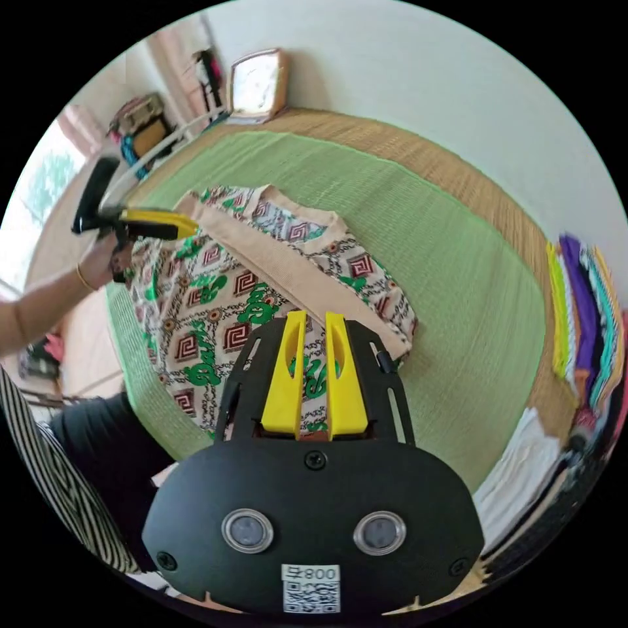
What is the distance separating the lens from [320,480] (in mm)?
40

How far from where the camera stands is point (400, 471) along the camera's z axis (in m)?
0.040

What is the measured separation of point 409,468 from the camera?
4.1cm

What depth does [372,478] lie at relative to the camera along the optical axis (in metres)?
0.039

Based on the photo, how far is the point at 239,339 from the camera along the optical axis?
24.2 cm

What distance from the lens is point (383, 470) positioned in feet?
0.135

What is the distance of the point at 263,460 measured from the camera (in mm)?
44
